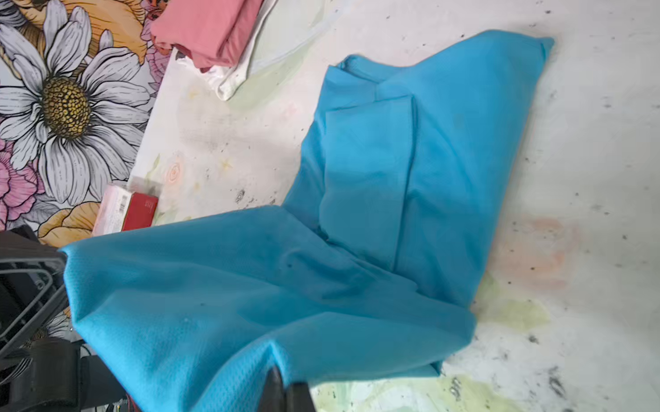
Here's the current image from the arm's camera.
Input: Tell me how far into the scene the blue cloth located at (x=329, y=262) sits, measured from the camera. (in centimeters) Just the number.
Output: 23.4
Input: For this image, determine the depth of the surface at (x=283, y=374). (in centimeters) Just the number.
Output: 8.2
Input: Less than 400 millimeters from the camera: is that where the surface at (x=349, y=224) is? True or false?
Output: true
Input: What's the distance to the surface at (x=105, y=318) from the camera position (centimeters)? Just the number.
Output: 10.8
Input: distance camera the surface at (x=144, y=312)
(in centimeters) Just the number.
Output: 11.2
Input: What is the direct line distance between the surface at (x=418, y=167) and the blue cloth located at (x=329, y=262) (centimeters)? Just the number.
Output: 9.6
